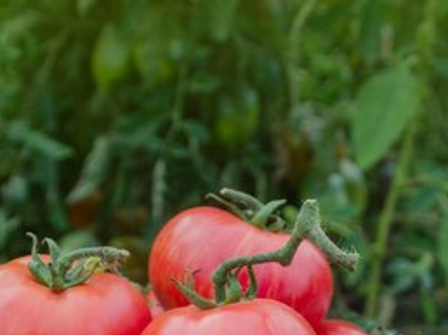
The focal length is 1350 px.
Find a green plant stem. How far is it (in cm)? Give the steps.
Location: (388, 221)
Edges: (367, 315), (414, 118)
Size in the image = √((414 − 367)² + (315 − 118)²) = 203 px
Physical size ≈ 13.4 cm
Distance = focal length × physical size ÷ size in the image = 1350 × 13.4 ÷ 203 = 89.1 cm
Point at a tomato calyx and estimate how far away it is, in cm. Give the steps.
Location: (275, 256)
Edges: (188, 299), (327, 235)
Size in the image = √((327 − 188)² + (299 − 235)²) = 153 px
Physical size ≈ 5.4 cm
Distance = focal length × physical size ÷ size in the image = 1350 × 5.4 ÷ 153 = 47.6 cm
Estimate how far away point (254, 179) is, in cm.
100.1
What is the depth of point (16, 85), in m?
0.958
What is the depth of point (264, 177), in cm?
96.6
